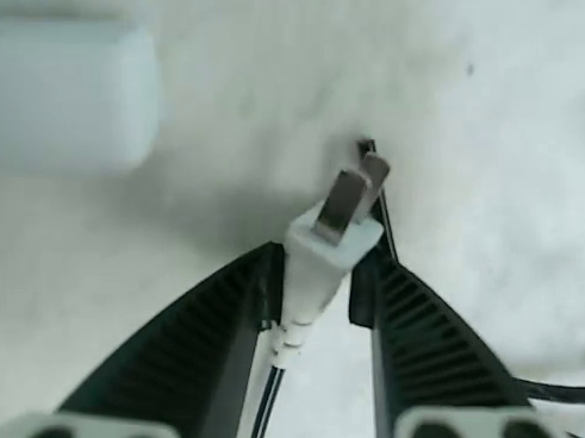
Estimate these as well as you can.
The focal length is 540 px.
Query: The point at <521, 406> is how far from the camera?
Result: roughly 83 mm
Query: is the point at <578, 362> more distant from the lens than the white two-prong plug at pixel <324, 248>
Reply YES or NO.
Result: YES
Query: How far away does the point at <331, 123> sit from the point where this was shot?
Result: roughly 123 mm
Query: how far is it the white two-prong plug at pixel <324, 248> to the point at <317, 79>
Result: roughly 38 mm
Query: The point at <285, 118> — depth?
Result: roughly 121 mm
